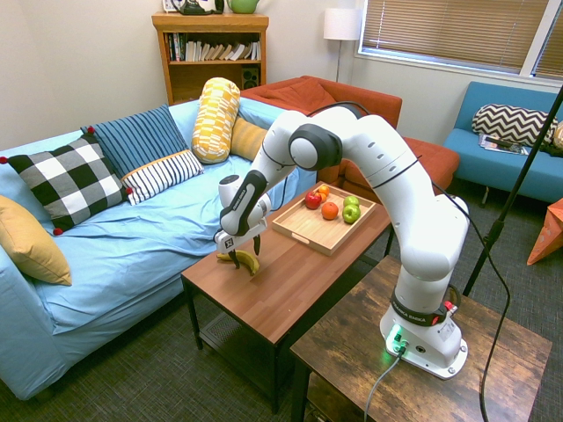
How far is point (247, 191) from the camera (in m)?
0.93
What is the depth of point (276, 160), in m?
0.87
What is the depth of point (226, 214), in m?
1.00
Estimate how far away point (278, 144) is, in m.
0.84
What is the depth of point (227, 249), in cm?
118.6
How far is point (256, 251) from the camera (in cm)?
129.8
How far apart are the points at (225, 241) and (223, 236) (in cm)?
2.3
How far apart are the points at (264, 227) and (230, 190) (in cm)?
23.8
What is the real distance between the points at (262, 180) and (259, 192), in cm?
3.8
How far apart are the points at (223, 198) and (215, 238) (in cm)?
14.9
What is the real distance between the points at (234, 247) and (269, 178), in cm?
39.1
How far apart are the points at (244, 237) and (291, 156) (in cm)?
45.1
